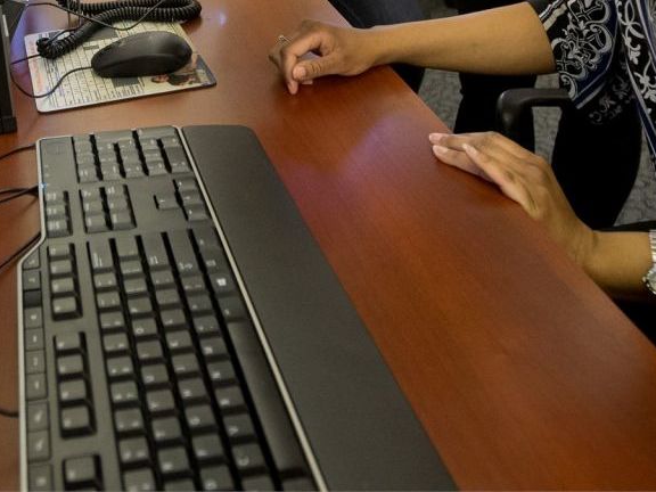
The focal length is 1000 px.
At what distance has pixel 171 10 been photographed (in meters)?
1.22

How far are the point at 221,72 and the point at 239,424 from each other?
0.63m

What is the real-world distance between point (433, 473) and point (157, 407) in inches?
5.8

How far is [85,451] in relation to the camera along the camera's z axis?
1.66ft

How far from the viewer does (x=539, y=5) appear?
128 centimetres

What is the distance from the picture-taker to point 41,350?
578 mm

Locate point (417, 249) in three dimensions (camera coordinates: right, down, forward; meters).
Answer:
(0.06, 0.00, 0.76)

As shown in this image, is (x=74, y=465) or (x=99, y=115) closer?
(x=74, y=465)

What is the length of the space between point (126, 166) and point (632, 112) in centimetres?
68

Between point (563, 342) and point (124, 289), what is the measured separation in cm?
28

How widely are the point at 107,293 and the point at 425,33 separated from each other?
0.65 meters

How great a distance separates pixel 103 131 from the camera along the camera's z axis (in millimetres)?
898

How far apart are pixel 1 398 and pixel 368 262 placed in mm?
289

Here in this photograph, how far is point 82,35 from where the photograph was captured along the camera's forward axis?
114cm

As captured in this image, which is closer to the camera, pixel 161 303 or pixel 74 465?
pixel 74 465

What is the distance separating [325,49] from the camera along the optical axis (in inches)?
42.5

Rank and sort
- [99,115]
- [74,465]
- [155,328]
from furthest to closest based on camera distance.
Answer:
[99,115] > [155,328] > [74,465]

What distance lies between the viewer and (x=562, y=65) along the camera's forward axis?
1230mm

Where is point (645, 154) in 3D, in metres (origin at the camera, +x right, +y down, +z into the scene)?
(0.74, -0.22, 2.58)

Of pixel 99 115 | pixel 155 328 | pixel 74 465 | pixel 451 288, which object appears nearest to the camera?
pixel 74 465

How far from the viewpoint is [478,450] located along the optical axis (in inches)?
22.5

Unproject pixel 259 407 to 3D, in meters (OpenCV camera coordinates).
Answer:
(-0.04, 0.09, 0.54)

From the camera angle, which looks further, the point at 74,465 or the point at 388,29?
the point at 388,29
